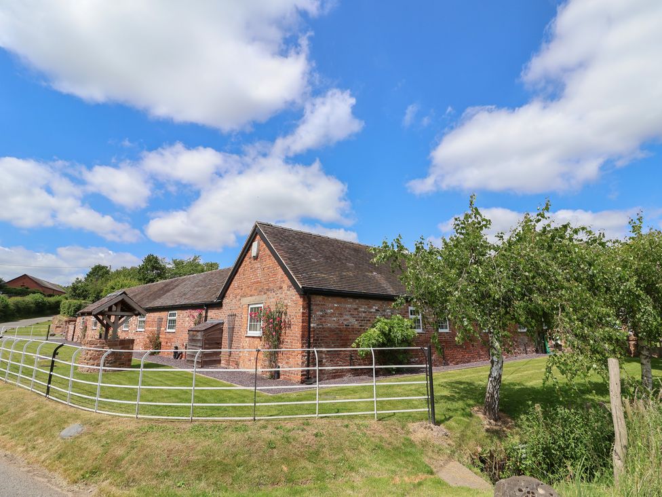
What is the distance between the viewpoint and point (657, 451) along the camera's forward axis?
5.69m

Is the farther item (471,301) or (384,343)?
(384,343)

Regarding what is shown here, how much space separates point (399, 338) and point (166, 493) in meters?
10.1

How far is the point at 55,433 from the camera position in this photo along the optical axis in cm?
802

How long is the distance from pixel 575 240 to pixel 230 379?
12571 millimetres

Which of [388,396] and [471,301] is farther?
[388,396]

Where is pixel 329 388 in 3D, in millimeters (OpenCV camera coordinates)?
(-36, 5002, 12156)

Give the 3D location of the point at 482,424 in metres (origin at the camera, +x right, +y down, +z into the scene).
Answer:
(4.08, 4.74, 9.16)

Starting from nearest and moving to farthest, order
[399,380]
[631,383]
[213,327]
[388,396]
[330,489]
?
[330,489] → [631,383] → [388,396] → [399,380] → [213,327]

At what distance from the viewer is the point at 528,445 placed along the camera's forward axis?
25.8 feet

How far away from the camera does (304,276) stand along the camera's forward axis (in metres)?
14.2

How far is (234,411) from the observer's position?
9.09m

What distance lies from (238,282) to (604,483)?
15.6 metres

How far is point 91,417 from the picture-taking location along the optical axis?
839 cm

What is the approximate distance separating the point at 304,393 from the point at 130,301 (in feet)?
35.8

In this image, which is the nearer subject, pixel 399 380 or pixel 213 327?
pixel 399 380

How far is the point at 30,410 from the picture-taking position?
9430 millimetres

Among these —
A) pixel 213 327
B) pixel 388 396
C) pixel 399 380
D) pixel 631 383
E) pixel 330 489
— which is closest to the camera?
pixel 330 489

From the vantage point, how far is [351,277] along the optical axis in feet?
52.7

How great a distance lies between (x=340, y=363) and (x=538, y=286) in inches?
329

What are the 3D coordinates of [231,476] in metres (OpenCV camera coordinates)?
(-1.90, 4.36, 6.52)

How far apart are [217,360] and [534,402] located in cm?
1437

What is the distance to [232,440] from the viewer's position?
720 cm
